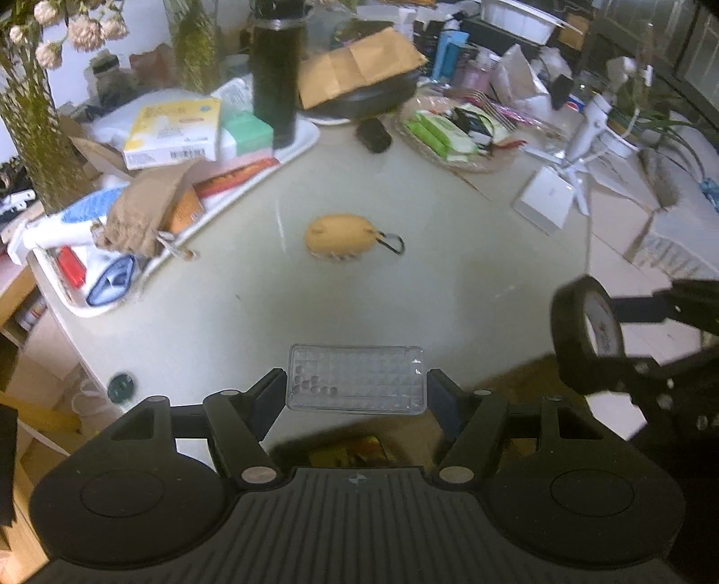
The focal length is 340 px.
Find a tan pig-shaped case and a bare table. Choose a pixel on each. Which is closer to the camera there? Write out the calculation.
Tan pig-shaped case: at (339, 236), depth ≈ 30.9 cm
Bare table: at (449, 279), depth ≈ 35.9 cm
Compare the depths: 30.9 < 35.9
Closer to the camera: tan pig-shaped case
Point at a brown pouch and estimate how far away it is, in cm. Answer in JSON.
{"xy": [139, 210], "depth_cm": 26.9}
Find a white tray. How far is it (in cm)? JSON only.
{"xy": [287, 152], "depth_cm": 42.9}
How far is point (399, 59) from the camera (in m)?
0.412
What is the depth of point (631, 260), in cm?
109.1
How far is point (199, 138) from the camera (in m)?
0.305
